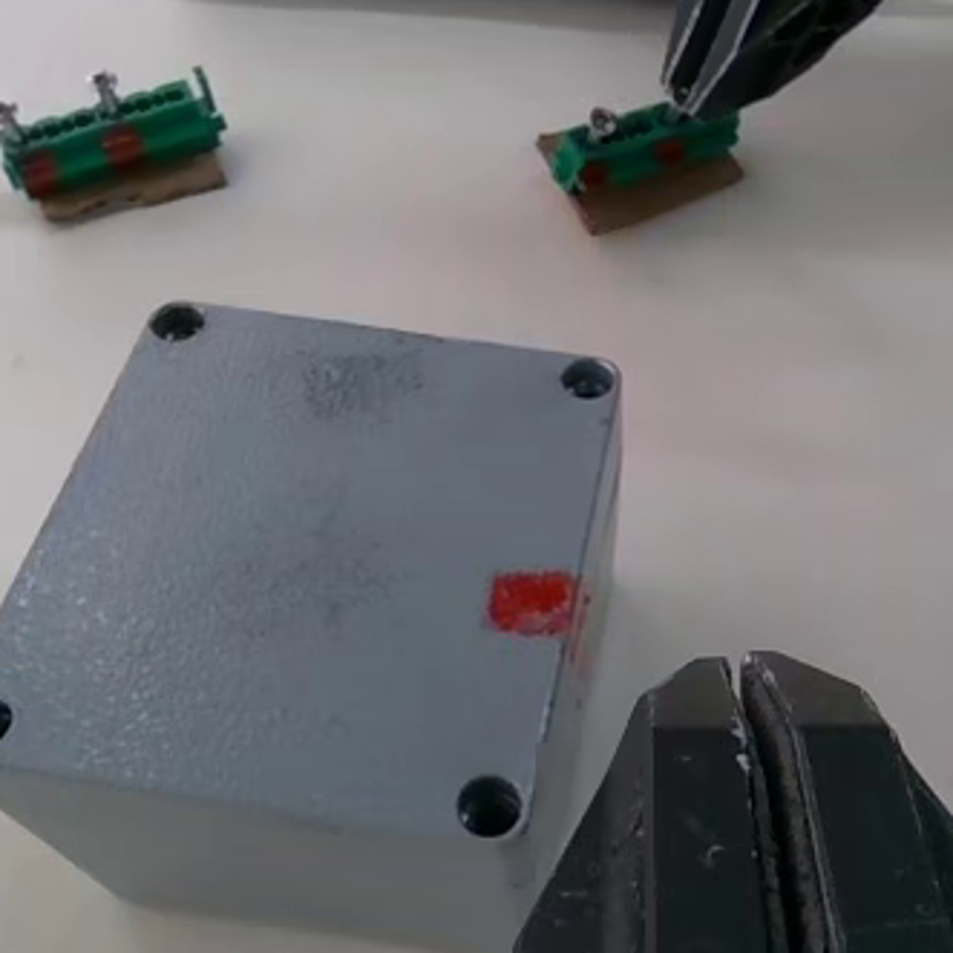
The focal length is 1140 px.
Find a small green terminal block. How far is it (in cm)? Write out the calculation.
Pixel: (617, 151)
Endpoints: (548, 158), (738, 128)
Apparent size = √((738 - 548)² + (158 - 128)²) = 192 px
Actual size ≈ 4.6 cm
Distance = focal length · actual size / apparent size = 1140 · 4.6 / 192 = 27.3 cm
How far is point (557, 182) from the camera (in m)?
0.270
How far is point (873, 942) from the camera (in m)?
0.062
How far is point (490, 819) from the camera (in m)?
0.132
